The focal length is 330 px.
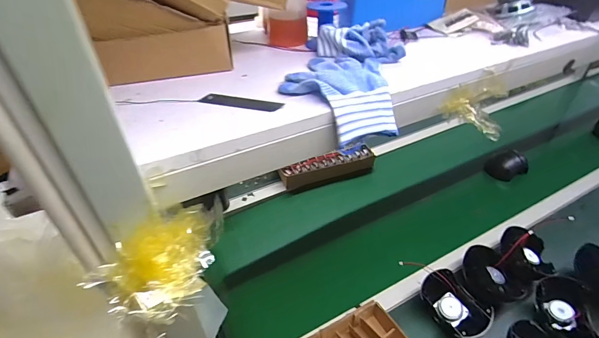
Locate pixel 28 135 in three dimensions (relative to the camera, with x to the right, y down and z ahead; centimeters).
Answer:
(-17.2, -2.1, 21.2)

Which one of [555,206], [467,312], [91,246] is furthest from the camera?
[555,206]

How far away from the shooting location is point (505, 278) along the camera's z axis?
2.378 feet

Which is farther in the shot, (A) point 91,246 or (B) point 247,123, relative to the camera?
(B) point 247,123

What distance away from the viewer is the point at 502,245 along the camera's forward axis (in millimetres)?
783

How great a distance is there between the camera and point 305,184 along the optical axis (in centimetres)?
104.2

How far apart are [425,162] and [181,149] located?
3.043ft

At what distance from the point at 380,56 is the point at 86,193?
15.95 inches

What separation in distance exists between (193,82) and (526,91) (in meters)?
1.605

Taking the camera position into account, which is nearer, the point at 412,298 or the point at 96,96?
the point at 96,96

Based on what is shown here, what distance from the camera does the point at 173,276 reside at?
0.281 m

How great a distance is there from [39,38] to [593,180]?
4.378ft

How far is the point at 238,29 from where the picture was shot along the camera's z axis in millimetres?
626

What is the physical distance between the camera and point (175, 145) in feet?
1.064

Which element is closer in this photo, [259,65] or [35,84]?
[35,84]

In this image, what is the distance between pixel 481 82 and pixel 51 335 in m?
0.763

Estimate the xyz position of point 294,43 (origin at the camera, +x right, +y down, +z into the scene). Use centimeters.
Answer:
(-0.8, -20.7, 55.4)

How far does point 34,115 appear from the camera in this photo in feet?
0.672

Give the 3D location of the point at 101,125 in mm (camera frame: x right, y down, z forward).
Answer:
(-133, -29, 225)

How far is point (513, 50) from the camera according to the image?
521mm

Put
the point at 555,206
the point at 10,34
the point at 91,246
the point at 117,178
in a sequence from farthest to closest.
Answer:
the point at 555,206
the point at 91,246
the point at 117,178
the point at 10,34

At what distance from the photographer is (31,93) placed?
19.6cm

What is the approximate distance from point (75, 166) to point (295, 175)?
78.7cm
